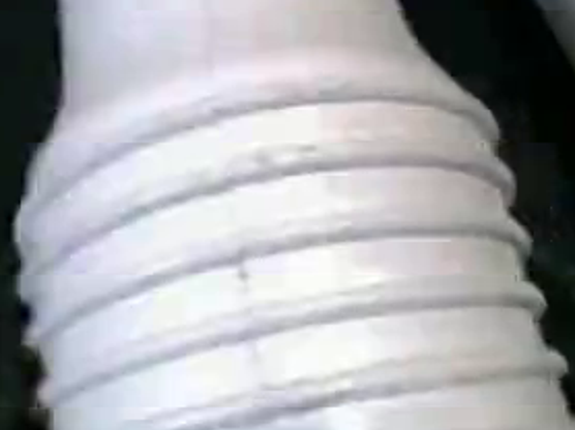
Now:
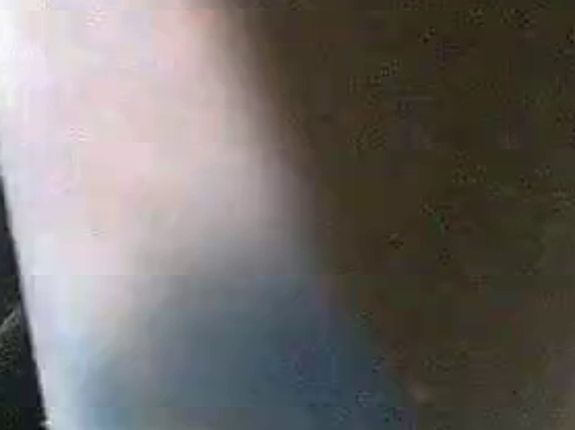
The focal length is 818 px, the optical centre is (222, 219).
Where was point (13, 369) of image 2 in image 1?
on the gripper
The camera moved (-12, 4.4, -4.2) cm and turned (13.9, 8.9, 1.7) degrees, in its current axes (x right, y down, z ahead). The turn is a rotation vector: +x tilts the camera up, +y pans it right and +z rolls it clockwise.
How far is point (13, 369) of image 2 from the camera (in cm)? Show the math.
In image 1: it moves with the camera, so can't triangulate
Depth by eye ≈ 8.4 cm
